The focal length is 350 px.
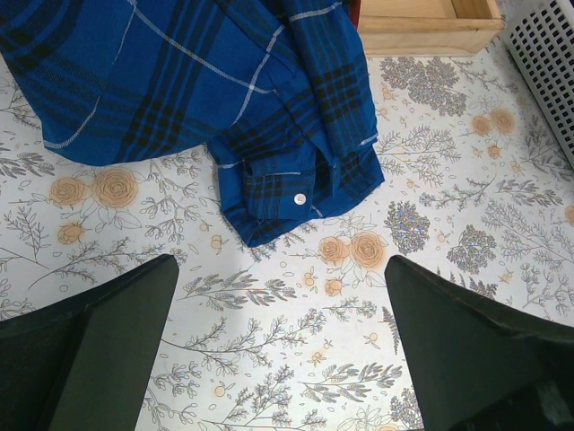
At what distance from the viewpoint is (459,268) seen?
40.3 cm

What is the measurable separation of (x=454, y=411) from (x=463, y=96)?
0.477 meters

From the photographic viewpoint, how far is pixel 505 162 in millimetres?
461

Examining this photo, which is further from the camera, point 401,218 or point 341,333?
point 401,218

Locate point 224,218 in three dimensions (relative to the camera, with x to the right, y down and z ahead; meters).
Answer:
(-0.064, -0.002, 0.346)

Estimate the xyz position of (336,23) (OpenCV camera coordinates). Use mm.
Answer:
(38, -155, 272)

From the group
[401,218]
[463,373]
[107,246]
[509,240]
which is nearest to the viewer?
[463,373]

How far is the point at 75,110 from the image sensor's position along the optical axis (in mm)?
189

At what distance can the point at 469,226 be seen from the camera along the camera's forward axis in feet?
1.382

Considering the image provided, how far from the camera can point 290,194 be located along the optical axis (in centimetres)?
34.0

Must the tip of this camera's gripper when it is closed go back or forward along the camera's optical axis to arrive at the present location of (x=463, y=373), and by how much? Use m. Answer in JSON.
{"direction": "back", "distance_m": 0.061}

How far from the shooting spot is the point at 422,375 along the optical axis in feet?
0.372

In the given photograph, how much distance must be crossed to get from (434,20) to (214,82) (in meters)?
0.304

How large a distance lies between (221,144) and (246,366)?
0.206 metres

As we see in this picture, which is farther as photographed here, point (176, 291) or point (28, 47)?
point (176, 291)

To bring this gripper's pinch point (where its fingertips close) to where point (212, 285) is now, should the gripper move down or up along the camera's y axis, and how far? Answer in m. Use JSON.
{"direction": "down", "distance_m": 0.043}

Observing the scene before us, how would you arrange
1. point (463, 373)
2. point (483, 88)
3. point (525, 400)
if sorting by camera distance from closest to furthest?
point (525, 400) → point (463, 373) → point (483, 88)

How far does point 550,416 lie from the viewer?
0.063 meters

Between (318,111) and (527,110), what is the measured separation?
38.5 cm

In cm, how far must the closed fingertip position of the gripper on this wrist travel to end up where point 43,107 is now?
14.8

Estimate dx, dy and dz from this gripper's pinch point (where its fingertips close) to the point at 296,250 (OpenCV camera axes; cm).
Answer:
(1.1, 1.3, 20.8)

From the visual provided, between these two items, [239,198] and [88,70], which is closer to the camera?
[88,70]

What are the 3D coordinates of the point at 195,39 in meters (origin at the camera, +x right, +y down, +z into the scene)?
(-0.067, -0.129, 0.249)

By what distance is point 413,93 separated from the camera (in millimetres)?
448

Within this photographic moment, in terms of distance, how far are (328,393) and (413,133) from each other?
0.314 meters

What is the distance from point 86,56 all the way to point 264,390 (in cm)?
29.0

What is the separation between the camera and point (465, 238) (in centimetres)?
41.5
